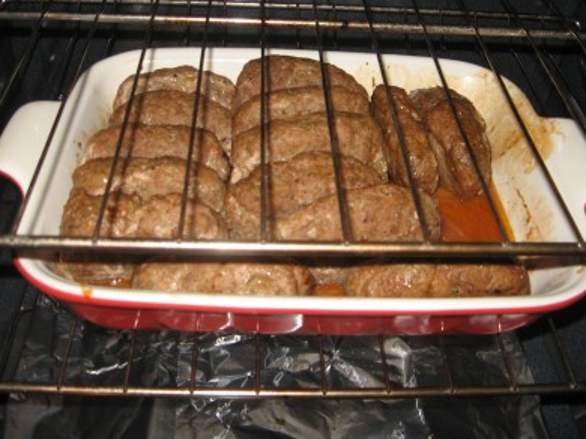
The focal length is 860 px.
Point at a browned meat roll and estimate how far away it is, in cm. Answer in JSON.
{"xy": [436, 280], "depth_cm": 48.5}
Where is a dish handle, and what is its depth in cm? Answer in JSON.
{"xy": [577, 170], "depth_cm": 51.4}
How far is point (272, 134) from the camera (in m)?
0.526
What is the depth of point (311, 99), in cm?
55.0
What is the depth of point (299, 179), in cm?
50.3
